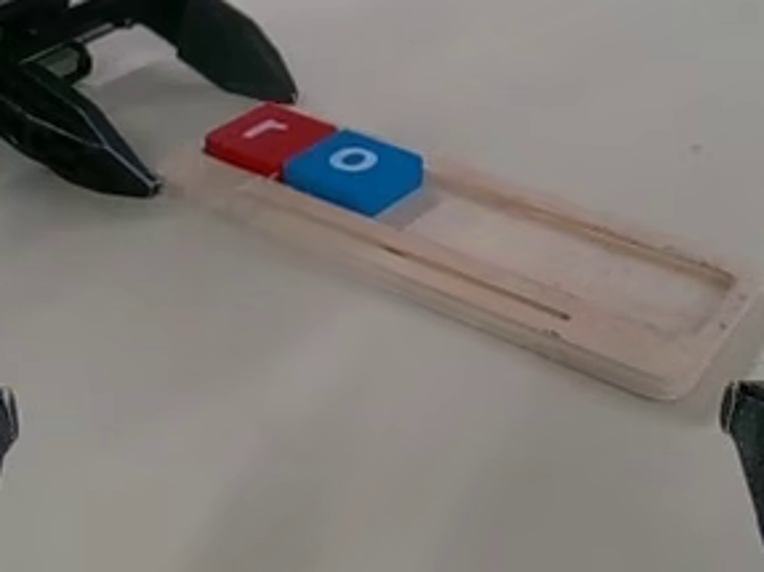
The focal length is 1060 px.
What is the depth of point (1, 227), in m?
0.324
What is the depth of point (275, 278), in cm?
29.5
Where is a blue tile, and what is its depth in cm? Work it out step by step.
Pixel: (352, 168)
Endpoints: (304, 153), (410, 191)
Span in the image = sqrt((410 - 304)**2 + (191 - 153)**2) = 113 px
Physical span ~ 3.6 cm
Depth = focal length * physical span / span in the image = 1060 * 3.6 / 113 = 33.8 cm
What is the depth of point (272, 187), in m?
0.325
